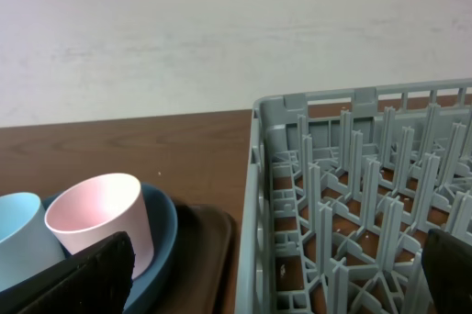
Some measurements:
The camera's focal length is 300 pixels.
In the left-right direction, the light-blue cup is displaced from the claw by 196 mm left.
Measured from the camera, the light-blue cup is 229 mm away.
